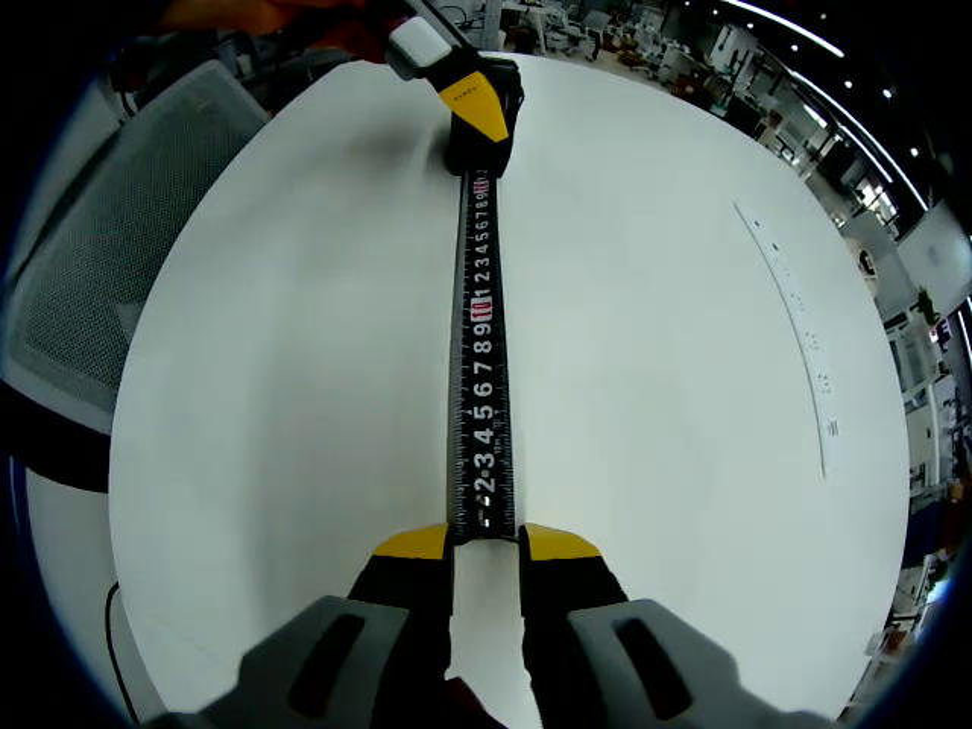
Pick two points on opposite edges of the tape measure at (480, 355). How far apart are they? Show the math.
True size ≈ 2.4 cm
Edge pixels: (452, 357), (506, 355)
Size in pixels = √((506 − 452)² + (357 − 355)²) = 54 px
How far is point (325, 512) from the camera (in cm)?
12.2
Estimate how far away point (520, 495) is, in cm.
13.4
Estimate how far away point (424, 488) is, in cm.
13.1
